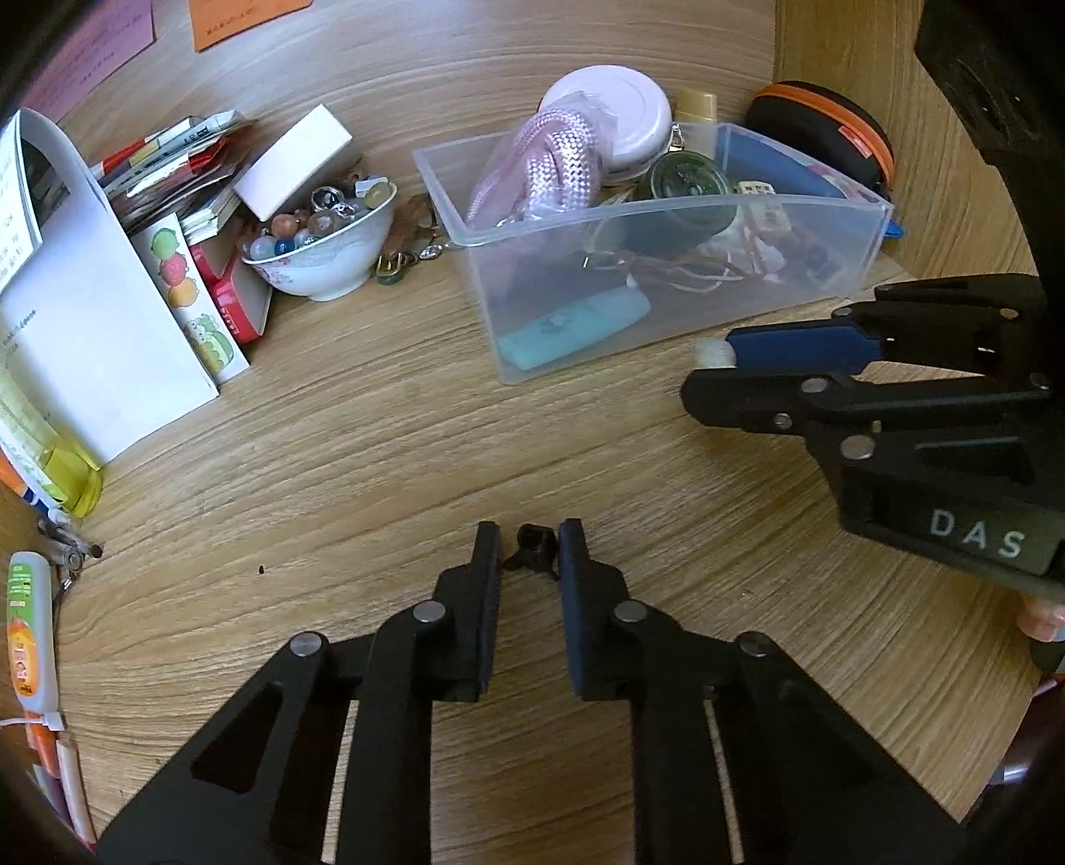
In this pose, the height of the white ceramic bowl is 0.05 metres.
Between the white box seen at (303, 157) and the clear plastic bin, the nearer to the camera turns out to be the clear plastic bin.
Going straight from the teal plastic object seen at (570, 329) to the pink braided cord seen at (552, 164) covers 0.07 metres.
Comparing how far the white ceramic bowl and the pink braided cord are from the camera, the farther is the white ceramic bowl.
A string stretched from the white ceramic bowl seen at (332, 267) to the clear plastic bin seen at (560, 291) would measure 0.14 metres.
